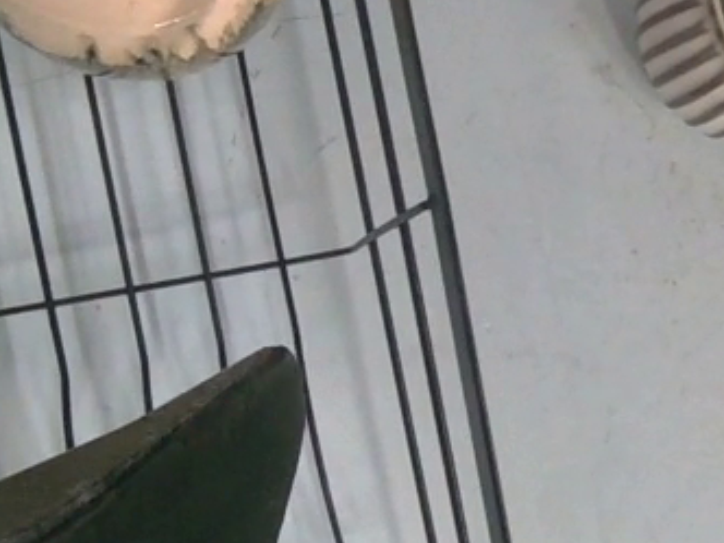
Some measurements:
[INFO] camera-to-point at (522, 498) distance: 387 mm.
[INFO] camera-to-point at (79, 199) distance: 375 mm.
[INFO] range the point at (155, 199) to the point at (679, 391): 229 mm.
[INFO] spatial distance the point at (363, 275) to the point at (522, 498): 114 mm.
